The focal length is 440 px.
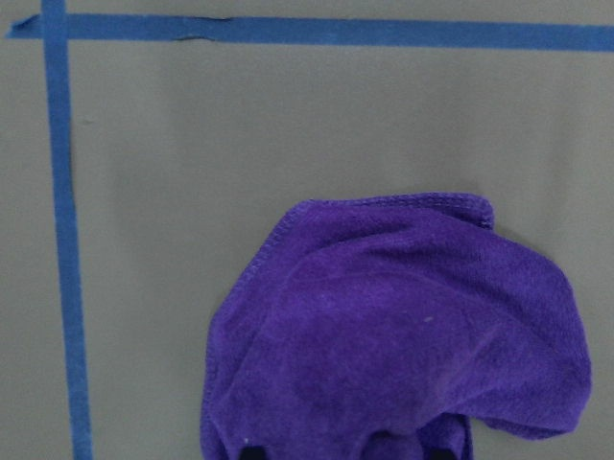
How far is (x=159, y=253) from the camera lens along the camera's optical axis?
195 mm

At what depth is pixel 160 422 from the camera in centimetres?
21.1

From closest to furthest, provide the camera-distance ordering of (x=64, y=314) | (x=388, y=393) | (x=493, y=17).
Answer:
(x=388, y=393) < (x=493, y=17) < (x=64, y=314)

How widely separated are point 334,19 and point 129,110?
0.09 m

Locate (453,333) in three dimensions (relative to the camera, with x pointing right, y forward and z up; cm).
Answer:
(4.8, 14.5, -3.5)

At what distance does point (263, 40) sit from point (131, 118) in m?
0.06

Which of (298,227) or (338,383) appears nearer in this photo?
(338,383)

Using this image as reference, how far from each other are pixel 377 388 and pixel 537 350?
0.244 ft

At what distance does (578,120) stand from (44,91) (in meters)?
0.22

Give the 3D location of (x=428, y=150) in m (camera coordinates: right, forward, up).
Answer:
(0.050, 0.185, 0.032)

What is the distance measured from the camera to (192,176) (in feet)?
0.62

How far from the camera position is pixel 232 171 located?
0.616 ft

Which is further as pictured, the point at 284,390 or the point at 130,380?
the point at 130,380

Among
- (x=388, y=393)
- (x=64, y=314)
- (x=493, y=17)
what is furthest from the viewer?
(x=64, y=314)

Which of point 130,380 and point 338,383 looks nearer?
point 338,383

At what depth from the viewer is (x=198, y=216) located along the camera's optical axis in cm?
19.2

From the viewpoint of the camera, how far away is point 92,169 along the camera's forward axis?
0.19m

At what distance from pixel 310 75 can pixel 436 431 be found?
6.31 inches

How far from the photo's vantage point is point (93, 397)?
209 mm

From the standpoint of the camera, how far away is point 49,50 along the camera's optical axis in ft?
0.59

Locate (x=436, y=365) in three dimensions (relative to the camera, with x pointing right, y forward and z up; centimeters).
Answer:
(4.0, 14.0, -4.3)

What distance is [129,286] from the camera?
0.20 m

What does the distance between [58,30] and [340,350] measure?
167 millimetres
